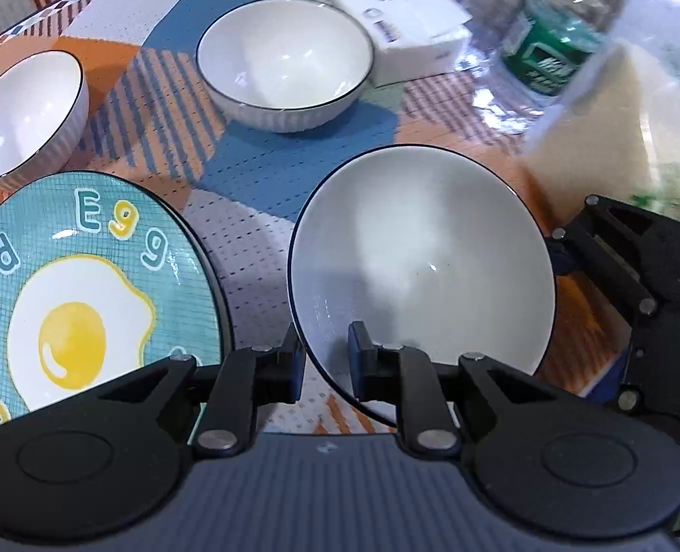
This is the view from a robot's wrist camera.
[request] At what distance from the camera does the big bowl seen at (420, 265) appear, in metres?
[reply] 0.181
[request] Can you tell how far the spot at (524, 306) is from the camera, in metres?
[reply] 0.156
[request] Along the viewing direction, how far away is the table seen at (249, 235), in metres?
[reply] 0.236
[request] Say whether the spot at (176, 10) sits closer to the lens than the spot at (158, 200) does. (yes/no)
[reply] no
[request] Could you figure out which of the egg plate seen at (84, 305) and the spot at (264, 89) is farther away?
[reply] spot at (264, 89)
